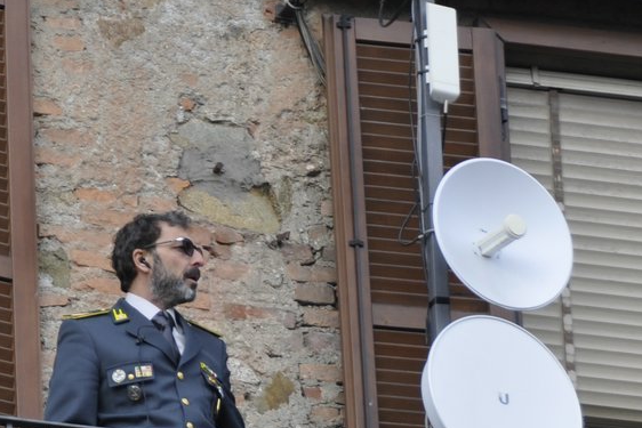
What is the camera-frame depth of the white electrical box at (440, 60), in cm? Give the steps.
Edge pixels: (438, 4), (444, 104)
True size parallel to the image plane ≈ 26.2 cm
Apparent size = √((444 − 438)² + (104 − 4)²) = 100 px
Focal length ≈ 5960 px
Depth = focal length × true size / apparent size = 5960 × 26.2 / 100 = 1561.5 cm
